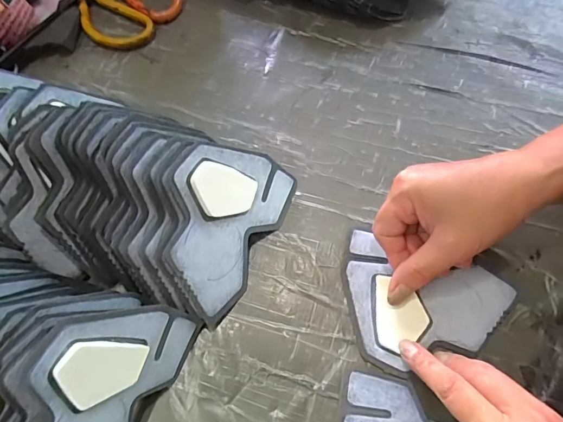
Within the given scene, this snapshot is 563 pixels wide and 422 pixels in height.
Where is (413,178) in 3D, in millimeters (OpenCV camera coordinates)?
(89, -22, 281)

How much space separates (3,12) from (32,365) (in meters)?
0.323

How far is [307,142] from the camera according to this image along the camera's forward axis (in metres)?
0.367

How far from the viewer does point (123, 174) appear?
26.5 centimetres

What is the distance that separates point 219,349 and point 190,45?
289 mm

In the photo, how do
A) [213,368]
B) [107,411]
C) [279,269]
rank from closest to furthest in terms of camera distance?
1. [107,411]
2. [213,368]
3. [279,269]

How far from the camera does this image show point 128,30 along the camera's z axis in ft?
1.370

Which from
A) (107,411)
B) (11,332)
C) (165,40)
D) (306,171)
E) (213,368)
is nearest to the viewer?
(11,332)

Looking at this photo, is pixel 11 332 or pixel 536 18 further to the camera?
pixel 536 18

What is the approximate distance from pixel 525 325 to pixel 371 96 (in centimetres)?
22.7

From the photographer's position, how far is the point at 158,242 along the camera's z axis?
276 millimetres

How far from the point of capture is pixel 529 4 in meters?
0.433

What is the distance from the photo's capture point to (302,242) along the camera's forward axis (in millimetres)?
333

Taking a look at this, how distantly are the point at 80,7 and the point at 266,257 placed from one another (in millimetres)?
317

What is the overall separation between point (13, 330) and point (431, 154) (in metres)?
0.327

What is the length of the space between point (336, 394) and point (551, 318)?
0.166m

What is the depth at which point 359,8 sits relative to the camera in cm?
40.6

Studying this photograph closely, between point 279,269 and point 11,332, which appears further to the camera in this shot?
point 279,269

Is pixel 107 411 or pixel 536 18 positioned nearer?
pixel 107 411

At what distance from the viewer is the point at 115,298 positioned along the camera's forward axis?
0.268 m

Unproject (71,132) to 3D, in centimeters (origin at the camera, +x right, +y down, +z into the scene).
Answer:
(-13.8, -5.1, 27.2)

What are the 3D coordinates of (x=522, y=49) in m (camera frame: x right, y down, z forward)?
(0.237, -0.159, 0.409)

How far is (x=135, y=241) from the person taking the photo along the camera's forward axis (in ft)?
0.898
